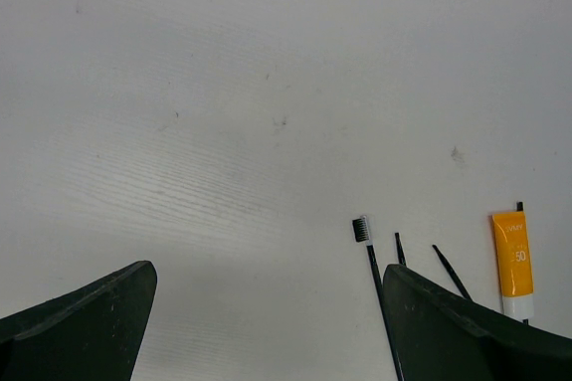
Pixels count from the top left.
[request] If something struck the orange-and-white tube on its right as seen in the photo, would the orange-and-white tube move toward the middle or the edge of the frame?
[reply] The middle.
[request] I want to add a text label beside the orange-and-white tube on its side facing the gripper. Should it go to the left or right of the orange-and-white tube?
[reply] Left.
